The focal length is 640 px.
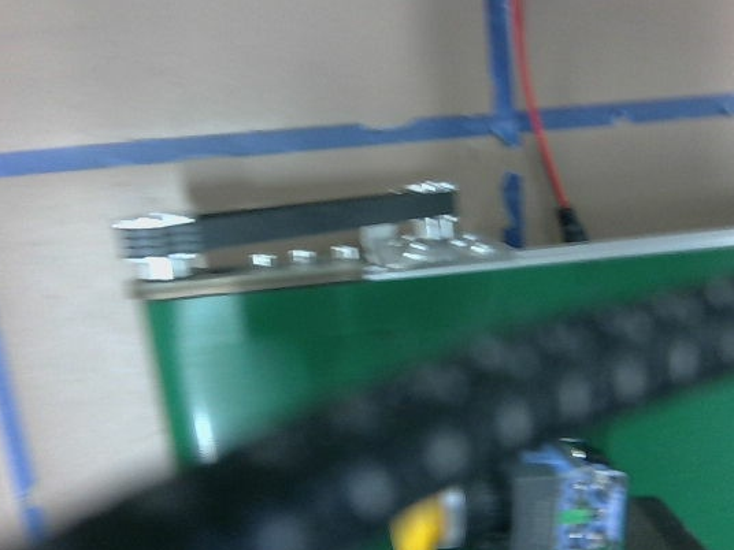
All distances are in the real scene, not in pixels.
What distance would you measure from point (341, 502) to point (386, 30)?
0.721 feet

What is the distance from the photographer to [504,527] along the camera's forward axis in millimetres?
241

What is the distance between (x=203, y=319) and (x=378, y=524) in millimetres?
171

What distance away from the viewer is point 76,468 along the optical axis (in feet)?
1.068

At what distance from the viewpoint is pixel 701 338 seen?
139 mm

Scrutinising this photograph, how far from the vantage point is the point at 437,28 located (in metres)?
0.274

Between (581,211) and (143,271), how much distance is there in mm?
200

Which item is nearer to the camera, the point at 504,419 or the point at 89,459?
the point at 504,419

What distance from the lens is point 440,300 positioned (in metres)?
0.267

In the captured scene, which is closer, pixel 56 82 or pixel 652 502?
pixel 652 502

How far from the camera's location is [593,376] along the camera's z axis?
0.424 feet

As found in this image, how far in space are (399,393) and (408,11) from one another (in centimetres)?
20.2

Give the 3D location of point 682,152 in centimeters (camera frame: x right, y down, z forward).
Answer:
(14.3, -5.5, 28.7)

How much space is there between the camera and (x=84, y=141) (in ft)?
0.944

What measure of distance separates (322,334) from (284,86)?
0.356 feet

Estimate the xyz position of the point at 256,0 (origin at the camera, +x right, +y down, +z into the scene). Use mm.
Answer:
(-46, -114, 269)

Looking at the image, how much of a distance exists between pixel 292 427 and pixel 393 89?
0.650ft

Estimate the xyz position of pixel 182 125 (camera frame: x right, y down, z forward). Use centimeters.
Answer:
(-8.1, -6.6, 28.5)

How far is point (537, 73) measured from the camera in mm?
279

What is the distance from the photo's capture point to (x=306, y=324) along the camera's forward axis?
0.264 m
